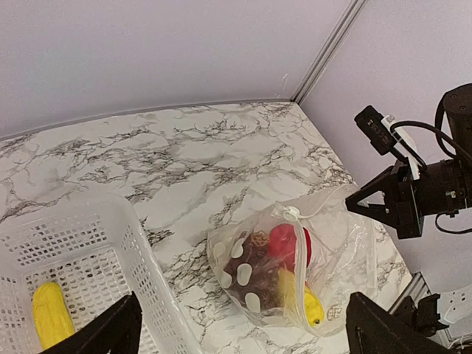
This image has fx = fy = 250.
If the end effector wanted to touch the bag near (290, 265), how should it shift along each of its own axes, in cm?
right 5.2 cm, down 9.7 cm, forward 12.9 cm
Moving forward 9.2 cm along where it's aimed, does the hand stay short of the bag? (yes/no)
yes
